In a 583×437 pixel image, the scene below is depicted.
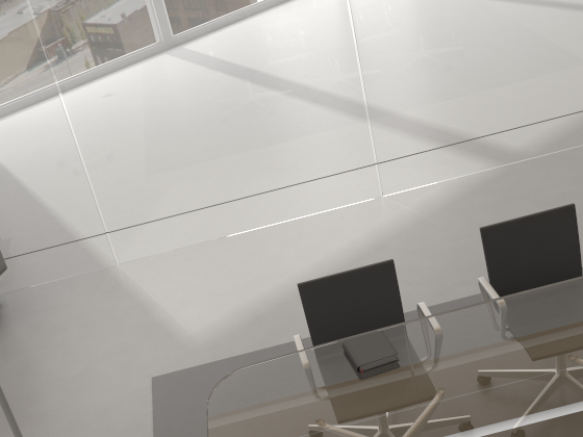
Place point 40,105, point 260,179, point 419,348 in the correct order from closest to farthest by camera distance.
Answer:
point 419,348 → point 40,105 → point 260,179

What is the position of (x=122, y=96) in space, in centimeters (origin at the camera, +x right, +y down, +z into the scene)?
(-107, -77, 584)

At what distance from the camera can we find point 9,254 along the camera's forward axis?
6.15 meters

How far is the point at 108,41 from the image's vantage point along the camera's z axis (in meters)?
5.70

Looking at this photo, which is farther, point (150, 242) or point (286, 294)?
point (150, 242)

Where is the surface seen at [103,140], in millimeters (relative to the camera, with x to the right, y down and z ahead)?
(-1209, -497, 5940)

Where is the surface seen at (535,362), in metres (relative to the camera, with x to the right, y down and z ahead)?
(0.85, 0.50, 3.22)

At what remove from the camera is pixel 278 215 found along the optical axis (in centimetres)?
634

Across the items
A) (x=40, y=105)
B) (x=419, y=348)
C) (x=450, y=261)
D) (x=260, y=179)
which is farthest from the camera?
(x=260, y=179)

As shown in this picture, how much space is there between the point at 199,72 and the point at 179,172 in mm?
677

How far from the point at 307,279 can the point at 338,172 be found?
3.28ft

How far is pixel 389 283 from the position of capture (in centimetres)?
393

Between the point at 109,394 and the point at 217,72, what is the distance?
217cm

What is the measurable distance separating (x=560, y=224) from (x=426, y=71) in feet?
7.48

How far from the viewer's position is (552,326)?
3.39 meters

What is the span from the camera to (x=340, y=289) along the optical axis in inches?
154

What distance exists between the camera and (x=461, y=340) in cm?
342

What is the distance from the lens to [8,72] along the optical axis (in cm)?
568

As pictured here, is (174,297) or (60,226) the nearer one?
(174,297)

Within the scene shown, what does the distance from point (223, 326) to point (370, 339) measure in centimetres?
192

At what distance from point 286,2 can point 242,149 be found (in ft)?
3.20

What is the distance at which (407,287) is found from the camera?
525cm

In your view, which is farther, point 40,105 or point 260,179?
point 260,179
